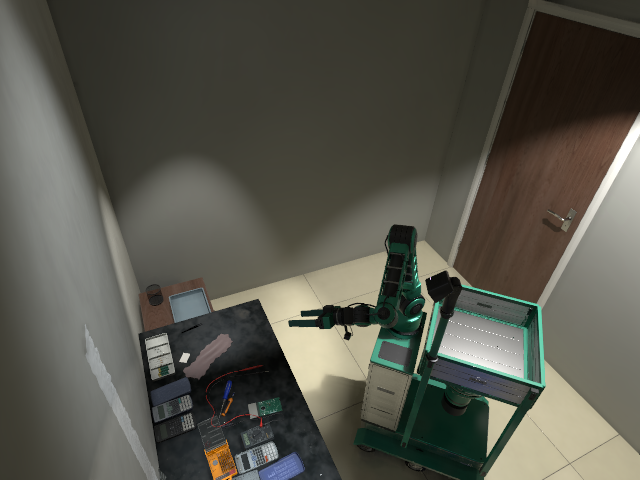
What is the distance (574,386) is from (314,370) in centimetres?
170.9

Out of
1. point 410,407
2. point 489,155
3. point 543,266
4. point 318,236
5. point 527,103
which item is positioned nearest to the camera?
point 410,407

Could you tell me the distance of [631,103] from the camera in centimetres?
206.1

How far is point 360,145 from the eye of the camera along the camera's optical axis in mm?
2959

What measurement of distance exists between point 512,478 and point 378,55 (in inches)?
101.12

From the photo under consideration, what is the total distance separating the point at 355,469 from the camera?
2320mm

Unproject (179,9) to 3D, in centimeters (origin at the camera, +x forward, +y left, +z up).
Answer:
(201.6, 67.3, 110.4)

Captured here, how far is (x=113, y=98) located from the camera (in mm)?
2123

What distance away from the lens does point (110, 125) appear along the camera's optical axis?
7.194 feet

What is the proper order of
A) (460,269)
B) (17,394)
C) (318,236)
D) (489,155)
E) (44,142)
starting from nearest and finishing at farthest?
(17,394)
(44,142)
(489,155)
(318,236)
(460,269)

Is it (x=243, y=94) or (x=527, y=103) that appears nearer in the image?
(x=243, y=94)

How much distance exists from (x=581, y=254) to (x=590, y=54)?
110.3 centimetres

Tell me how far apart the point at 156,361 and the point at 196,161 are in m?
1.18

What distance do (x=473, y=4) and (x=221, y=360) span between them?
2.60 m

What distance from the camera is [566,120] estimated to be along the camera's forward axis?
2387 millimetres

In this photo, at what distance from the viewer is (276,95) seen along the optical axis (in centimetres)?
247.8

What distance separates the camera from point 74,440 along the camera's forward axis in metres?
0.68

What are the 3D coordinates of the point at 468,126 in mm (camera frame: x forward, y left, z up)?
(3085, -1088, 832)

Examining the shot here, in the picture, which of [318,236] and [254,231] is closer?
[254,231]

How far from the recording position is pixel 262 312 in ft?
7.18

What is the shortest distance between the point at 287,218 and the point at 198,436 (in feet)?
5.58

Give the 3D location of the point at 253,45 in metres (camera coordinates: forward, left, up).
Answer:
(2.256, 0.356, 1.043)
